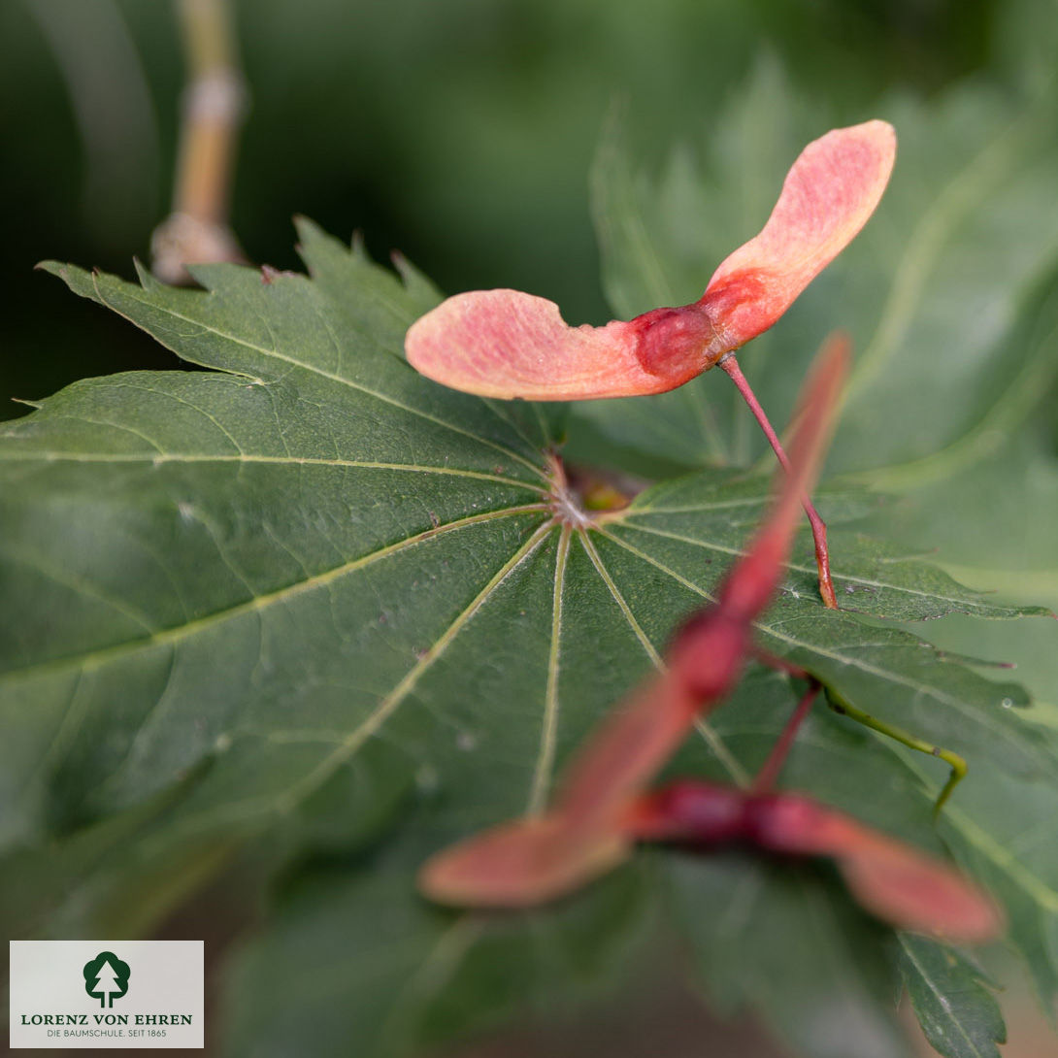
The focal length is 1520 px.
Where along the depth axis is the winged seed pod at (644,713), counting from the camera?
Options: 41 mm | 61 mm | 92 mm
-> 92 mm
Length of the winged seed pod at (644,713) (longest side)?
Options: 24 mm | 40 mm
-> 40 mm
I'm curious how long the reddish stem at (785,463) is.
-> 22 mm
